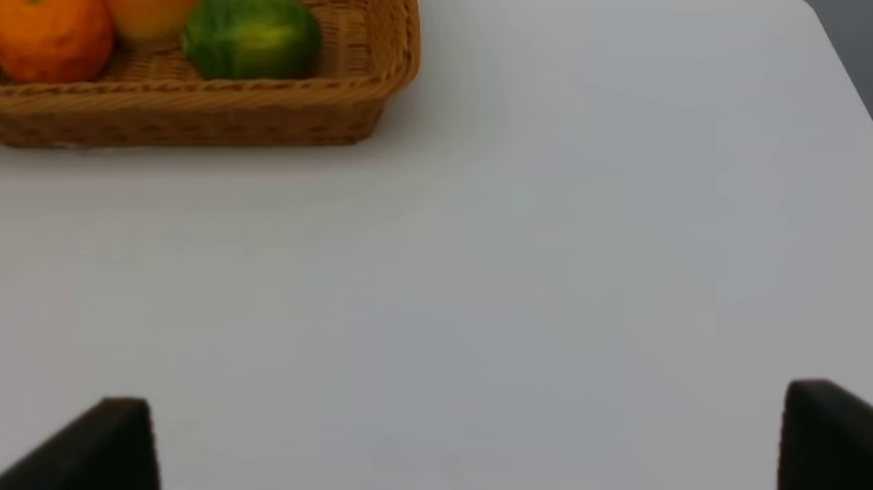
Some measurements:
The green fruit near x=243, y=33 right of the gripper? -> No.
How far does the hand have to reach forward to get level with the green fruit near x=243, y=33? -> Roughly 0.423 m ahead of the tips.
